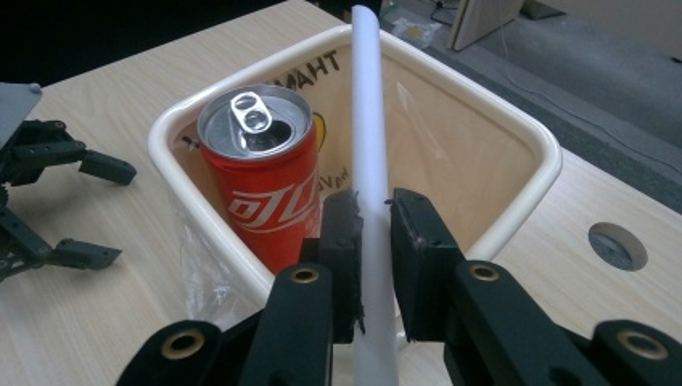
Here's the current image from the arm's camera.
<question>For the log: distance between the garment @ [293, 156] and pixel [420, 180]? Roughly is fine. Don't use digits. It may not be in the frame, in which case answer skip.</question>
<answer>skip</answer>
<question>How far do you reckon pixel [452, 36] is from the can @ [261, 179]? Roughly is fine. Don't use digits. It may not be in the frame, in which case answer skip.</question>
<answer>One thousand seven hundred seven millimetres.</answer>
